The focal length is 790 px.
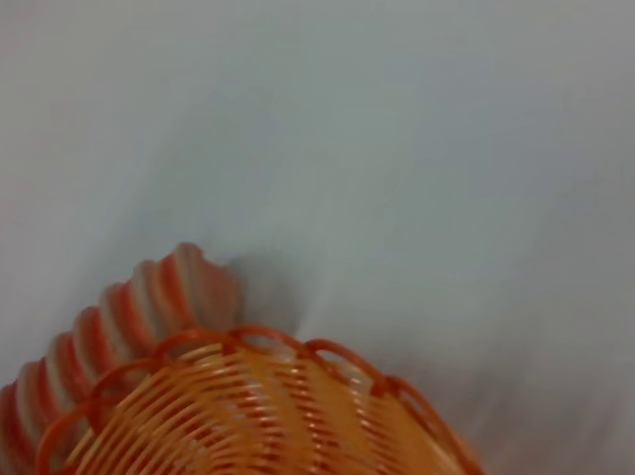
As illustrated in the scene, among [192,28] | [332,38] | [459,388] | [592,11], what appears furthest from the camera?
[192,28]

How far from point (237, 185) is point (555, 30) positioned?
0.153m

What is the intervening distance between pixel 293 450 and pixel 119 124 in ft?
0.834

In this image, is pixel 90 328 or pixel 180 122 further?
pixel 180 122

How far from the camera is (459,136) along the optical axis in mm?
308

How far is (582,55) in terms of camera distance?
0.293 m

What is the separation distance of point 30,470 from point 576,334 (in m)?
0.207

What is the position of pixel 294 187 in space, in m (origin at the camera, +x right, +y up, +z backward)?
(-0.010, 0.022, -0.345)

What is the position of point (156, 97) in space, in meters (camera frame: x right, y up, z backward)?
(-0.090, 0.079, -0.442)

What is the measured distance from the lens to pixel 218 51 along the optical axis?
42.9cm

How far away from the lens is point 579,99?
285 mm

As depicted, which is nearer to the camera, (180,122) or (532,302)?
(532,302)

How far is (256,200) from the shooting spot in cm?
35.5

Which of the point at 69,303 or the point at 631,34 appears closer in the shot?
the point at 631,34

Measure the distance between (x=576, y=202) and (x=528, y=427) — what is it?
0.077 meters

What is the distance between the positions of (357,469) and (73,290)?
0.208 metres

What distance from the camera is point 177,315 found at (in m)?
0.300

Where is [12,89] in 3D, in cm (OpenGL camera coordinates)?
(-21.0, 10.2, -54.7)

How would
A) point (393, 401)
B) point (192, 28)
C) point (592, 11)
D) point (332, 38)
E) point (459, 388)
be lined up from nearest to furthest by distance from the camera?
point (393, 401), point (459, 388), point (592, 11), point (332, 38), point (192, 28)

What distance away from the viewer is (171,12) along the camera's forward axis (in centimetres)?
47.6

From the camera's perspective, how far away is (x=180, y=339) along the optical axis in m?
0.273

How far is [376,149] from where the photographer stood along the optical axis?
329 mm

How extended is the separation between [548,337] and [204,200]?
0.185m
